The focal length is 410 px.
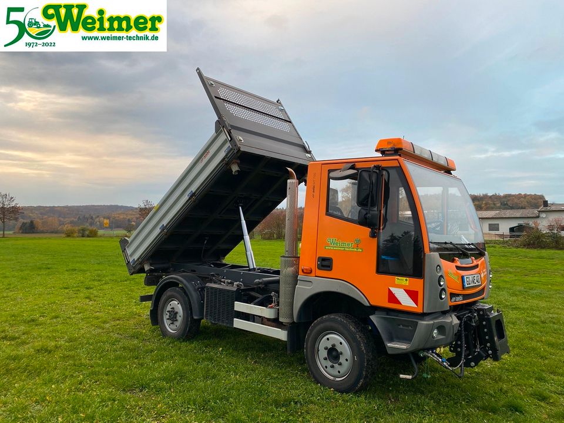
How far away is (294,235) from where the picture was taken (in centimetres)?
525

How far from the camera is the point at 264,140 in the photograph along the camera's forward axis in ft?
20.1

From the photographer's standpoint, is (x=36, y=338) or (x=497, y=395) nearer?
(x=497, y=395)

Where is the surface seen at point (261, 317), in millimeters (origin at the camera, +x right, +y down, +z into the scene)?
(-295, 1501, 5859)

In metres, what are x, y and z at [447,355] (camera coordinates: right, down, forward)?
(2.42, 2.10, 6.07)

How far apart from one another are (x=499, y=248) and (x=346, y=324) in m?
28.8

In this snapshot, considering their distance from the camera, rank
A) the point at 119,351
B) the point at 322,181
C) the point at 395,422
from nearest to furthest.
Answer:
the point at 395,422 → the point at 322,181 → the point at 119,351

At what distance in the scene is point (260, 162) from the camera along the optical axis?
20.0 ft

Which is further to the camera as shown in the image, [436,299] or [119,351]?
[119,351]

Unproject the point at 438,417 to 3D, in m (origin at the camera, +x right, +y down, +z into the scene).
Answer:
(1.62, 2.13, 4.27)

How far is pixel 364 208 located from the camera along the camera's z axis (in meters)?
4.47

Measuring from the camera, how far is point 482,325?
4684 mm

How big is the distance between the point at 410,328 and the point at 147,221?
15.3ft

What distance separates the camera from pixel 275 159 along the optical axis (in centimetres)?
613

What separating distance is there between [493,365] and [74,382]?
5.54 m

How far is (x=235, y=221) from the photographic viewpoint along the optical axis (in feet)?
24.8

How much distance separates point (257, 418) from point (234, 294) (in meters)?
2.14

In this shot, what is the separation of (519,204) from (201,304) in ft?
219

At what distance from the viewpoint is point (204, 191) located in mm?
6066

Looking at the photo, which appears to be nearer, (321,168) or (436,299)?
(436,299)

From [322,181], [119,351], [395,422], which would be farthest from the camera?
[119,351]

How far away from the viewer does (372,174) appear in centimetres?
433

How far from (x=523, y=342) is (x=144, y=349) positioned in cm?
616
